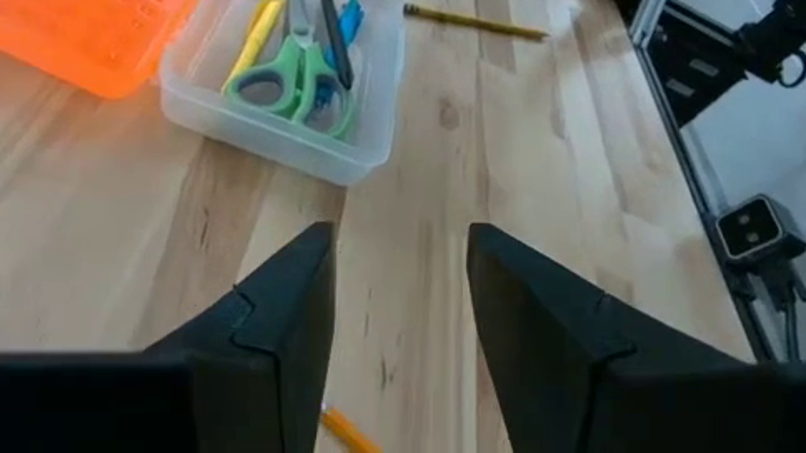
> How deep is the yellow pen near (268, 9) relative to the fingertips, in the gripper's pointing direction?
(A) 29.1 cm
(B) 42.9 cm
(A) 29.1 cm
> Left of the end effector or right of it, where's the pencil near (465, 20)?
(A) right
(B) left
(A) right
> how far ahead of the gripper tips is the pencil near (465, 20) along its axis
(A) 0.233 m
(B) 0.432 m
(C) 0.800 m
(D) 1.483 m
(B) 0.432 m
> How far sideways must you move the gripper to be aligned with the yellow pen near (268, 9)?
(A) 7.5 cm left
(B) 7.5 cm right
(A) 7.5 cm left
